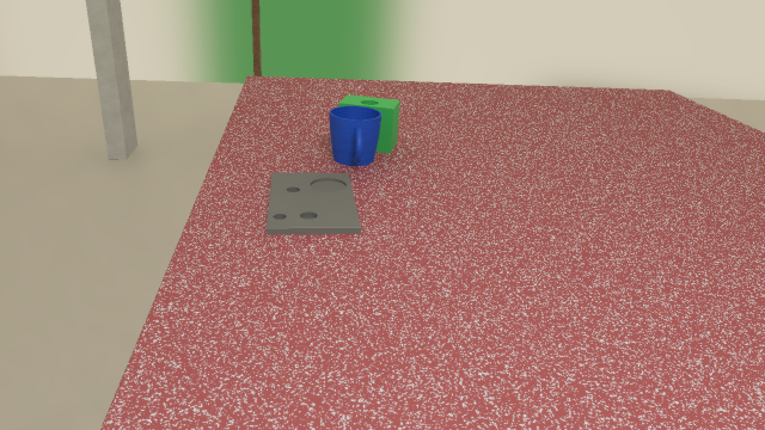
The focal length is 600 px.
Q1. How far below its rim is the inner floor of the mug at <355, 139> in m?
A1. 0.071

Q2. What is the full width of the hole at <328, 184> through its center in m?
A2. 0.049

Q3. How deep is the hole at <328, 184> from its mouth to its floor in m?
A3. 0.004

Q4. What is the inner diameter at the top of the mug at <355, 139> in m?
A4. 0.073

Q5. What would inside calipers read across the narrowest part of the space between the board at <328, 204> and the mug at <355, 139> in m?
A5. 0.022

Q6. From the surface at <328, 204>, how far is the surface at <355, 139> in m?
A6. 0.163

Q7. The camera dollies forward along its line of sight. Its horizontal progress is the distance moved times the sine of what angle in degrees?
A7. 65

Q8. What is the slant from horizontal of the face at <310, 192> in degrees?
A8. 5

